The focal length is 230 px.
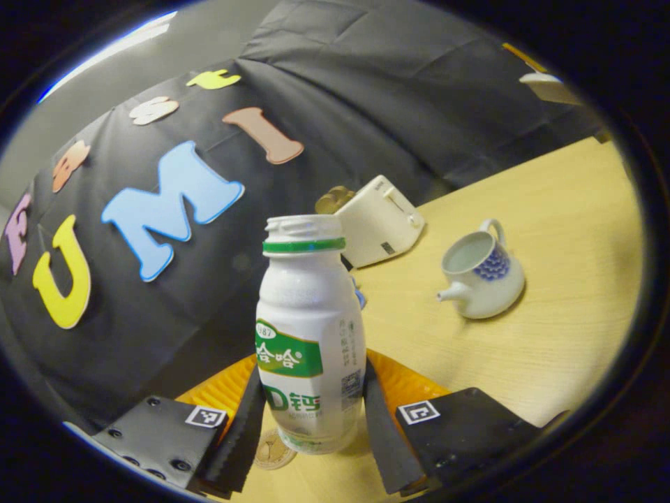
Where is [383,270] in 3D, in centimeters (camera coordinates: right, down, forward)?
(9.5, 4.0, 43.4)

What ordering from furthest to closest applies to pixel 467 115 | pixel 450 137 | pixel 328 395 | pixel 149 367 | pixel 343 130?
pixel 343 130, pixel 450 137, pixel 467 115, pixel 149 367, pixel 328 395

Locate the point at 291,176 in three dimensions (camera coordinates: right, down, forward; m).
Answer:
(-0.119, -0.242, 0.601)

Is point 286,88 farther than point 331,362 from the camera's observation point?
Yes

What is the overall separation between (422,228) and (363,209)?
152 millimetres

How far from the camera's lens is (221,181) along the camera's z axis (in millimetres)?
507

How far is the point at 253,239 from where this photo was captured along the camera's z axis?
513 mm

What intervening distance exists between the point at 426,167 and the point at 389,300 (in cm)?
67.2

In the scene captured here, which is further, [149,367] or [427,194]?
[427,194]

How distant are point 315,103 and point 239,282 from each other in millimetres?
806

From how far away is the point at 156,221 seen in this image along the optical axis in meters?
0.415

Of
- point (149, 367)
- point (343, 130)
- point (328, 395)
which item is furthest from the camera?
point (343, 130)

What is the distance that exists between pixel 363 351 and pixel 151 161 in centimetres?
71.8

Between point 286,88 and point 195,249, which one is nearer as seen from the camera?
point 195,249

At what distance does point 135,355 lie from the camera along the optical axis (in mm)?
318

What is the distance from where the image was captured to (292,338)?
0.269 ft

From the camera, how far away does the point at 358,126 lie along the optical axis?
29.48 inches

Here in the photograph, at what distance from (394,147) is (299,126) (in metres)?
0.372

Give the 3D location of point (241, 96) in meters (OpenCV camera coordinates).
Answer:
(-0.334, -0.683, 0.608)

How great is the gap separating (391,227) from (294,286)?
0.372 metres

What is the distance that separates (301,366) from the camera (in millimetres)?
81

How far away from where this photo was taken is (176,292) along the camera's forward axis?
0.407 meters

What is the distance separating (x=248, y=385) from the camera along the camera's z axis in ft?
0.281
